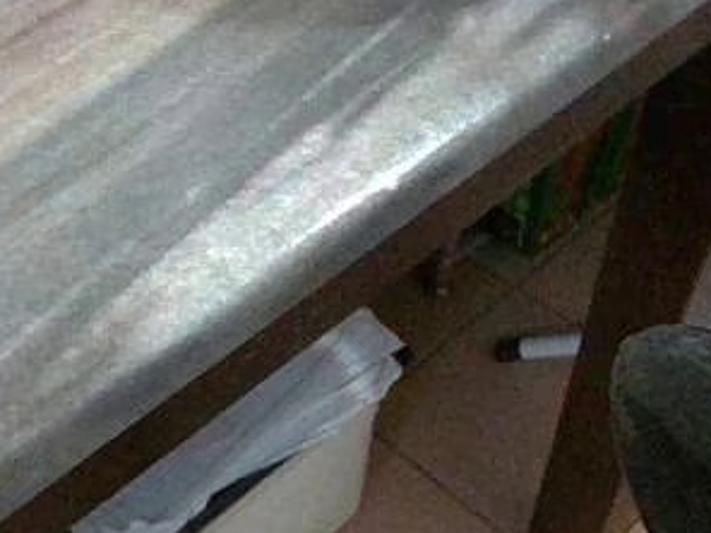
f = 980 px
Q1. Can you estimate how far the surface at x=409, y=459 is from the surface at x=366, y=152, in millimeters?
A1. The distance is about 809 millimeters.

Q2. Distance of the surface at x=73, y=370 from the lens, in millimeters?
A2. Depth: 182 millimeters.

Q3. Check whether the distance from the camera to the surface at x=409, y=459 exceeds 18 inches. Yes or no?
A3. yes

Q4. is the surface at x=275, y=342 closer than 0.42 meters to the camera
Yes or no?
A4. yes

